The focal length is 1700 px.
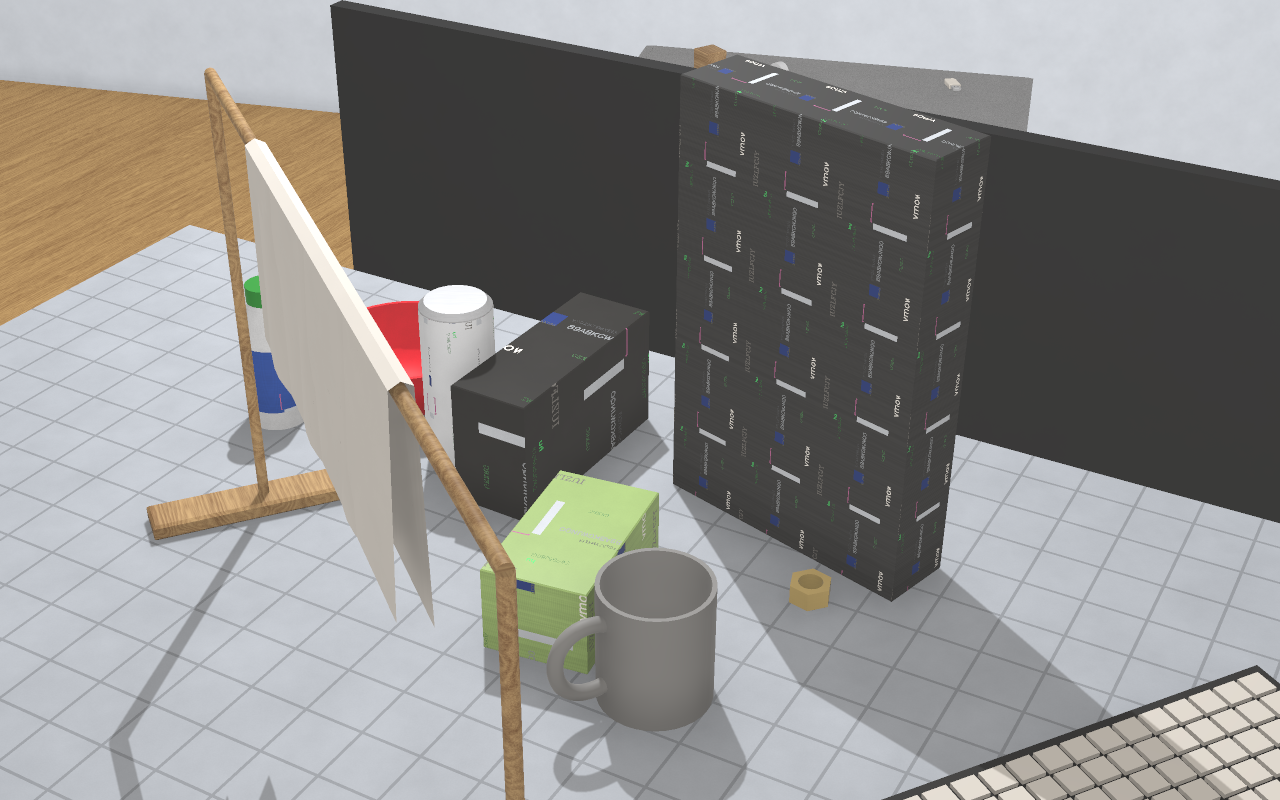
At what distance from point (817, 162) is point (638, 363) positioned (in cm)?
29.8

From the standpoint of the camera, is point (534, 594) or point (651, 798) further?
point (534, 594)

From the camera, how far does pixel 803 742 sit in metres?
1.002

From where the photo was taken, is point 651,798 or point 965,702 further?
point 965,702

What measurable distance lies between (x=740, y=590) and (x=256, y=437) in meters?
0.351

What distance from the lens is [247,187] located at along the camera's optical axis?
3.479 meters

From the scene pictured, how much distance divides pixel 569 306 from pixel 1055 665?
1.462ft

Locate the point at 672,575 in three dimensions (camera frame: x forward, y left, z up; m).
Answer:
(1.035, -0.020, -0.107)

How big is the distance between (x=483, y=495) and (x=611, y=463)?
0.357 feet

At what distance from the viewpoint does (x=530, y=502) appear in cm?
118.9

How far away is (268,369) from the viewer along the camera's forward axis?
127.2 centimetres

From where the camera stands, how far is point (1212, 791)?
94.5 cm

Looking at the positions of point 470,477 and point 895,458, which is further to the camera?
point 470,477

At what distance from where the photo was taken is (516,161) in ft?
5.616

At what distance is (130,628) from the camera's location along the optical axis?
1.090 meters

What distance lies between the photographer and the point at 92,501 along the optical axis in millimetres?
1215

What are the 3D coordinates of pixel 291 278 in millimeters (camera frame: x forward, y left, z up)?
(871, 179, 62)

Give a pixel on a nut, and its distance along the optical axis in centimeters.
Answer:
[810,589], 110.8 centimeters
